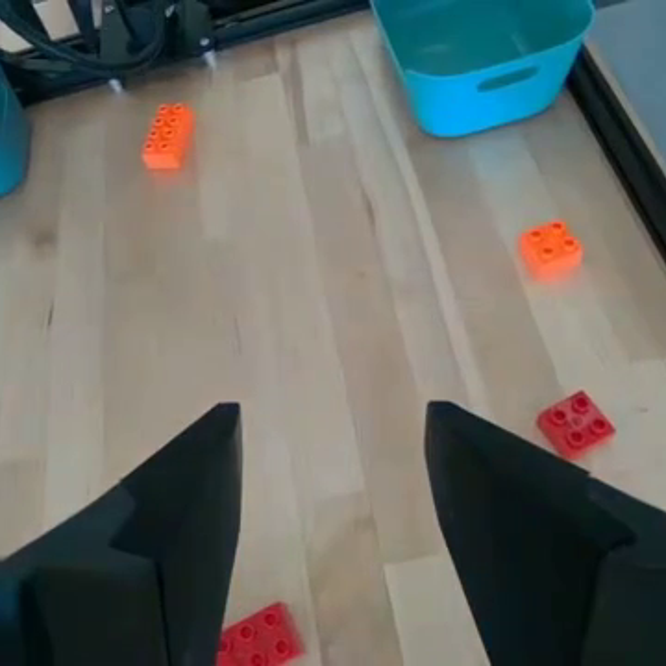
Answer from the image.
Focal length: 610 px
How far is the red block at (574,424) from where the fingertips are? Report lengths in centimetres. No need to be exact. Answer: Distance is 32 cm.
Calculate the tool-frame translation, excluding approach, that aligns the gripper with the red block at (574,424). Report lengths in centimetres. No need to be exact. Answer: Move the gripper 17 cm to the right and 13 cm down.
